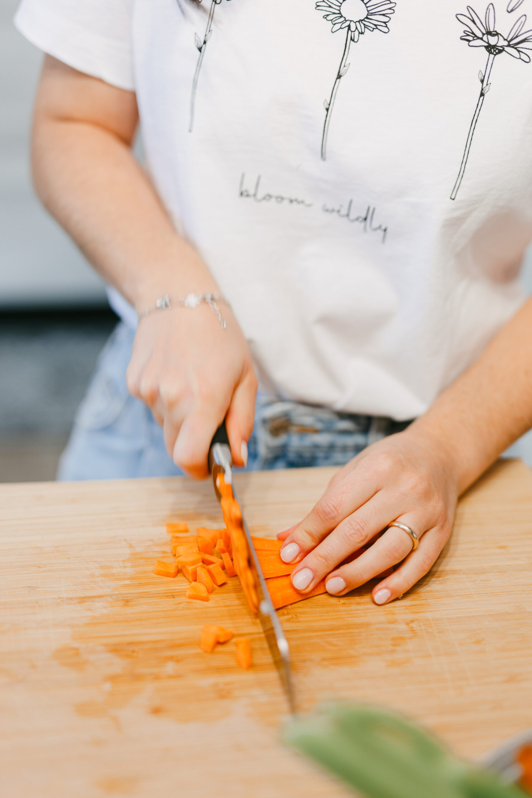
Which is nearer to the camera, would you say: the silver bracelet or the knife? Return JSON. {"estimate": "knife"}
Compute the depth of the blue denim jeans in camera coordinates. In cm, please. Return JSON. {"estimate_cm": 86.7}
